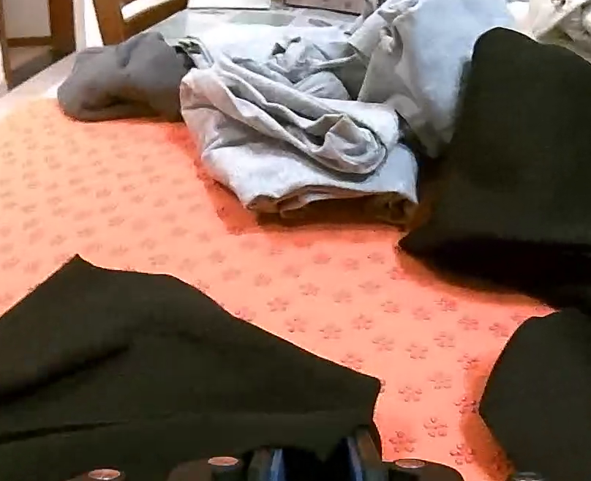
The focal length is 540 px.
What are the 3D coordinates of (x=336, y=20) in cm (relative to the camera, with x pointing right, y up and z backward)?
(6.5, 36.9, -86.0)

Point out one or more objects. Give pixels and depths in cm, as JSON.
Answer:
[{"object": "orange flowered tablecloth", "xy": [36, 211], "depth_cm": 34.9}, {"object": "folded black garment", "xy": [95, 357], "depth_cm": 22.6}]

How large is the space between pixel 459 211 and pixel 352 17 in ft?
2.30

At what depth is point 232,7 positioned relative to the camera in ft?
2.89

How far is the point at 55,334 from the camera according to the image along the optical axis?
0.23 metres

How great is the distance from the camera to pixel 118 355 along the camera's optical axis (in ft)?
0.76

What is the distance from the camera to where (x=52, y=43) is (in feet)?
11.54

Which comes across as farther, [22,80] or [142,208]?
[22,80]

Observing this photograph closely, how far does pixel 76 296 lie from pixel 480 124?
0.818ft

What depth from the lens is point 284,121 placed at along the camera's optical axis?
34.6 cm

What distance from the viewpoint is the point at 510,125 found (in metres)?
0.30

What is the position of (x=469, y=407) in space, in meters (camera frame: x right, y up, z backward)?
(0.081, -0.077, -0.238)

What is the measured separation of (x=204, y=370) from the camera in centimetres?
22.2

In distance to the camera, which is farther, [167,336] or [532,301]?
[532,301]

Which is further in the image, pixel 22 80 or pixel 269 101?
pixel 22 80

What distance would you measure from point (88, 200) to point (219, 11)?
624 mm

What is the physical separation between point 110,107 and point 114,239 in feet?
0.64

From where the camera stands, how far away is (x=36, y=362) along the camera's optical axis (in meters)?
0.22
